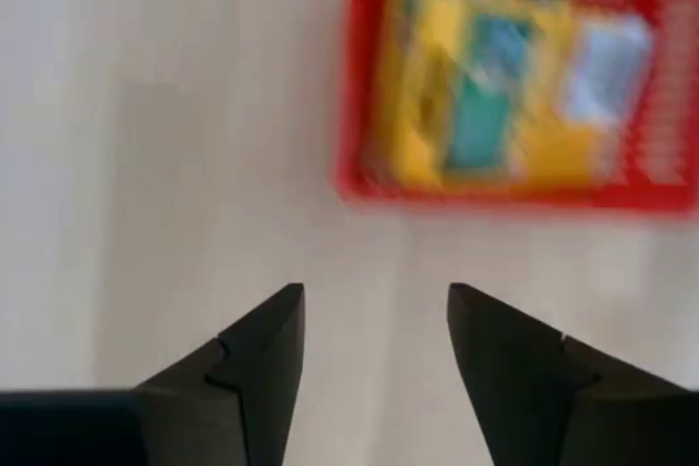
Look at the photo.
<question>Along the gripper's own up/down axis, how far is the basket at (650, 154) from the gripper's pointing line?</question>
<answer>Up by 0.8 in.</answer>
<question>need to line the fingers up with the basket, which way, left or right?</question>
<answer>Right.</answer>
<question>I'd like the distance from the camera to the basket.</question>
<answer>7.6 in.</answer>
